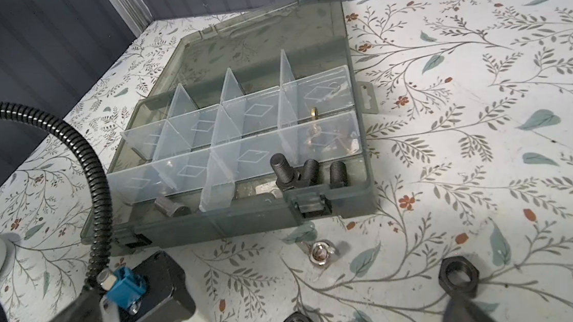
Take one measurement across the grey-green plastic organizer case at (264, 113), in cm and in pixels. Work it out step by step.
True span ≈ 30.5 cm
Endpoints: (122, 139), (372, 95)
Span in the image = √((372 - 122)² + (139 - 95)²) = 254 px
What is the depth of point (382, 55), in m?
0.43
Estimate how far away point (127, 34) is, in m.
0.85
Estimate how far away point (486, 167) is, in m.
0.29
